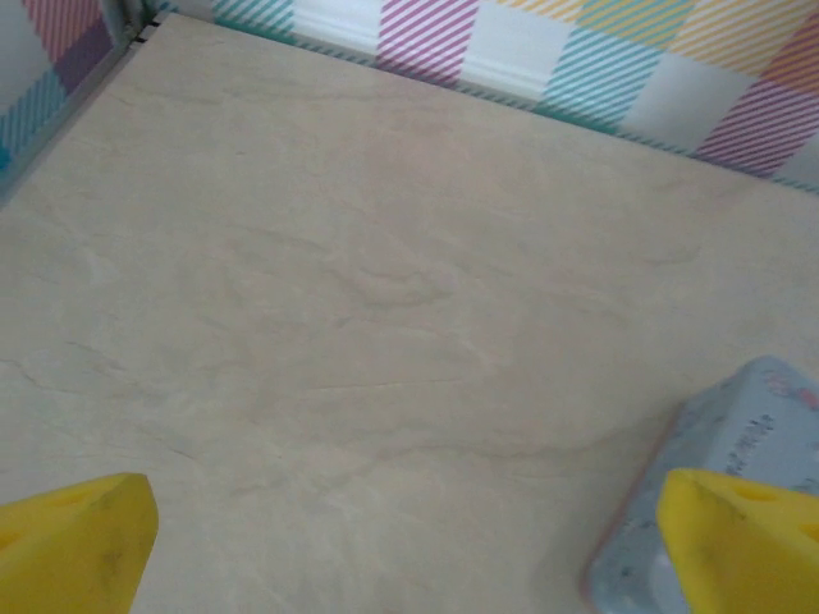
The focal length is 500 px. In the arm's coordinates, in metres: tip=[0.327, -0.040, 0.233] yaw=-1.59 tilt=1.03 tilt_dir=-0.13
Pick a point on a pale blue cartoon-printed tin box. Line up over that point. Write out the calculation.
Pale blue cartoon-printed tin box: at (751, 427)
Spot straight below the gripper: (334, 582)
Error right in the picture ≈ 0.219 m
Error up in the picture ≈ 0.071 m
Picture right, in the arm's axes = (cos(yaw), sin(yaw)) = (cos(-1.59), sin(-1.59)) = (-0.019, -1.000)
Picture up, in the arm's axes = (-sin(yaw), cos(yaw)) = (1.000, -0.019)
Move = error right · picture right + error up · picture up = 0.219 · (-0.019, -1.000) + 0.071 · (1.000, -0.019) = (0.067, -0.220) m
New position = tip + move = (0.327, -0.040) + (0.067, -0.220) = (0.394, -0.260) m
Distance to move = √(0.067² + (-0.220)²) = 0.230 m
Lined up before the move (within 0.02 m)? 0.230 ≥ 0.02, so no
